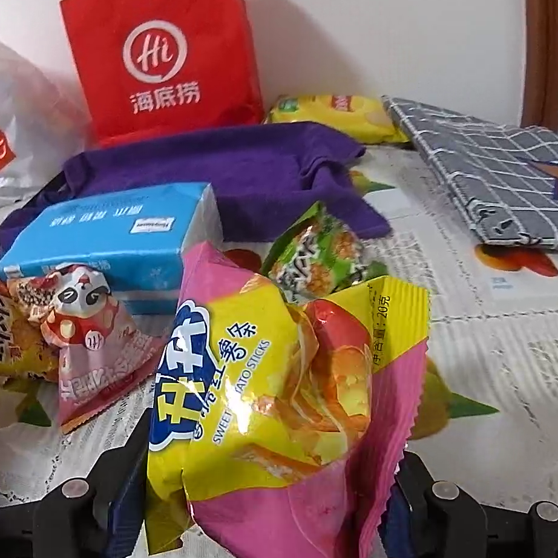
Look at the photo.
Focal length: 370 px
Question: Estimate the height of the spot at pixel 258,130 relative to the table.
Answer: It's 2.9 cm up.

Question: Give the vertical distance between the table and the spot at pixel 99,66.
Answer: Its height is 15.4 cm.

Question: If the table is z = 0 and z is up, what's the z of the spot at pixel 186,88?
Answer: It's 9.4 cm up.

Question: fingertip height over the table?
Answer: The drop is 4.3 cm.

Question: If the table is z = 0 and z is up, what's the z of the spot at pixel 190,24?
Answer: It's 17.8 cm up.

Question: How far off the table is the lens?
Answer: It's 16.0 cm up.

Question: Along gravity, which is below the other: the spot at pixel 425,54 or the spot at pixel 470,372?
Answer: The spot at pixel 470,372 is lower.

